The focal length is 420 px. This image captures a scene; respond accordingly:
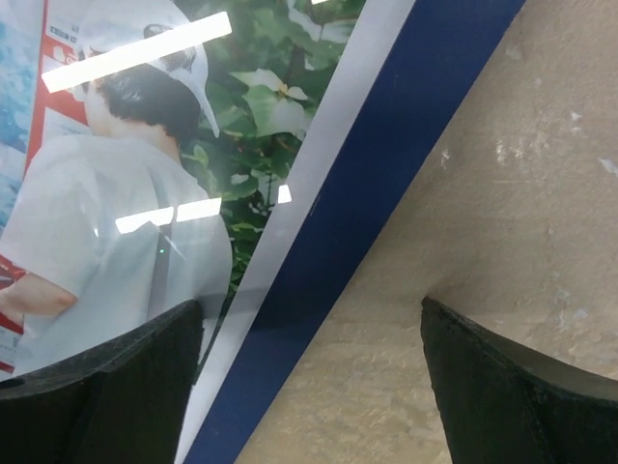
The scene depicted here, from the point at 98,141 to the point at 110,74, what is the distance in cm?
2.2

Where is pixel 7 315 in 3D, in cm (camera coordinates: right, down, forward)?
(-12.8, 3.6, 17.8)

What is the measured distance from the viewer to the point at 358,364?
0.553 ft

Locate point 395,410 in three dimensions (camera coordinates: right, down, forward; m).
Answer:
(0.037, 0.077, 0.178)

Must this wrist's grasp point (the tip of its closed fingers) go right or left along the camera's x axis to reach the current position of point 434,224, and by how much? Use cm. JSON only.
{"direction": "right", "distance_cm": 3.9}

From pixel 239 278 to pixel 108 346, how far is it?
0.202 feet

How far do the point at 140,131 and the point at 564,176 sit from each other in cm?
12.8

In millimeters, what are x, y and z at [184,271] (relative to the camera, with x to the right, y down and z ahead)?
(-46, 15, 157)

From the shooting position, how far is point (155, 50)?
120 millimetres

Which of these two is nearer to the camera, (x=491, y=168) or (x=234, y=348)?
(x=491, y=168)

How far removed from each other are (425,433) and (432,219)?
10.7cm

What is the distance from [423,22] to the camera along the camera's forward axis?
10.6 cm

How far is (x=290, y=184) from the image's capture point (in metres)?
0.13

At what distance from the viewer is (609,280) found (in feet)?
0.43

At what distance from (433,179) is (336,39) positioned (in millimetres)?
49

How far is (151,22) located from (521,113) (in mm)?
105

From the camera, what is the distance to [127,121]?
131 mm

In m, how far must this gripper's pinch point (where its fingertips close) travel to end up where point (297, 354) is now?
0.03

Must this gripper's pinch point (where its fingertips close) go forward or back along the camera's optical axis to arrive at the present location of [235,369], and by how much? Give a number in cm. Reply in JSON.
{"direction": "forward", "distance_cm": 3.2}

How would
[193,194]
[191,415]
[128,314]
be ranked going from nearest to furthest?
[193,194] → [128,314] → [191,415]

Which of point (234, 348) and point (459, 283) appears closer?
point (459, 283)

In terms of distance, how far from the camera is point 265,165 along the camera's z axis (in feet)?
0.43

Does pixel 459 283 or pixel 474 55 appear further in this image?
pixel 459 283

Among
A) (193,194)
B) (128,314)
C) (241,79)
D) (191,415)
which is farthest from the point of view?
(191,415)

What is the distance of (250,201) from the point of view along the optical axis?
13.9 centimetres

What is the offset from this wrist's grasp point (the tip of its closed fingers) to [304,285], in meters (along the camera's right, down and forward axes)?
(-0.002, -0.009, 0.005)

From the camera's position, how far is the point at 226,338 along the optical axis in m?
0.17
